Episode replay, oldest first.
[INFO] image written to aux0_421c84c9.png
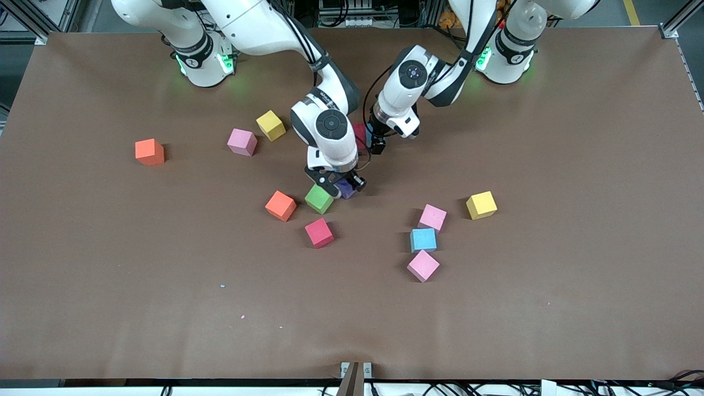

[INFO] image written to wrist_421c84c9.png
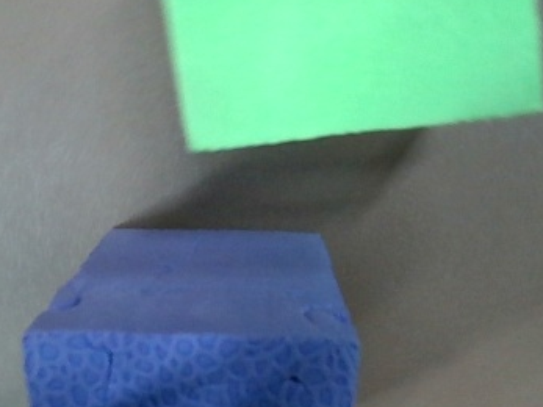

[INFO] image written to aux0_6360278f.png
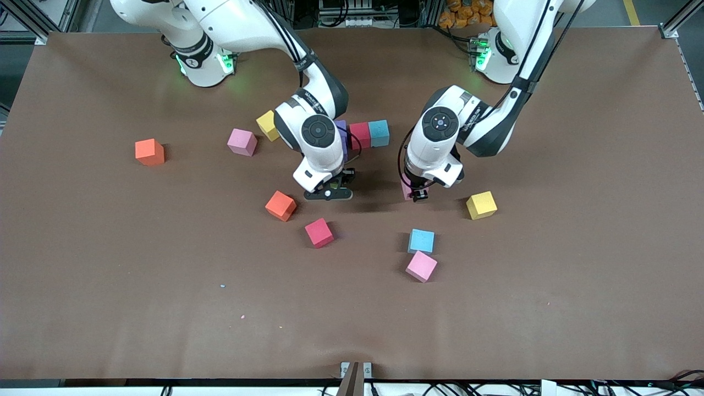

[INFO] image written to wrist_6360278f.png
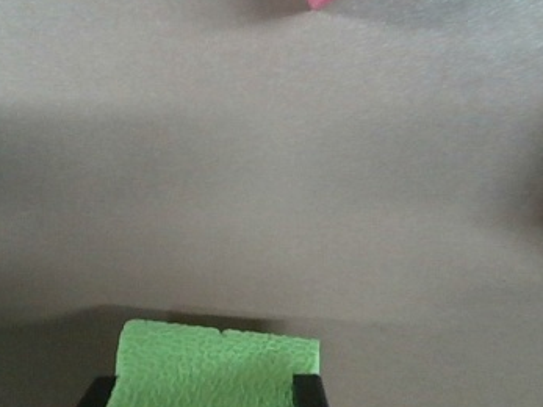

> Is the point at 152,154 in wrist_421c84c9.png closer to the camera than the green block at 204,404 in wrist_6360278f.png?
no
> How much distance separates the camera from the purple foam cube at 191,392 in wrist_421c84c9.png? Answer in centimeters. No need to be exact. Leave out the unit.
10
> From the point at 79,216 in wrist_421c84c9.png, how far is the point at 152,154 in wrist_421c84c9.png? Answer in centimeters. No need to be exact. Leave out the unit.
3
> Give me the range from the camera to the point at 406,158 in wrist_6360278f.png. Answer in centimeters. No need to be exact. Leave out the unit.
20
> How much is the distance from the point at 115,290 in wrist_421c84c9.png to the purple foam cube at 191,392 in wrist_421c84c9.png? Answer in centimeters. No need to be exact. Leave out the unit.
3
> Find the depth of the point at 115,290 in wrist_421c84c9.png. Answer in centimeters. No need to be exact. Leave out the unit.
12
